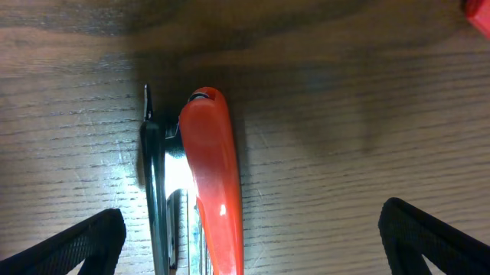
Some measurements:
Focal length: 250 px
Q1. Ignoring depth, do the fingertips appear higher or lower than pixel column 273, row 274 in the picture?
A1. Higher.

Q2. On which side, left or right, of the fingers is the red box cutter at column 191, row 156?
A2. Left.

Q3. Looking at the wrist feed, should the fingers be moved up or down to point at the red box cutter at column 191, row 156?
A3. Up.

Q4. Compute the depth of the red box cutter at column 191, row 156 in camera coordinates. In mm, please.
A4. 84 mm.

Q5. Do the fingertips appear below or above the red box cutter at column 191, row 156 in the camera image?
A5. Below.

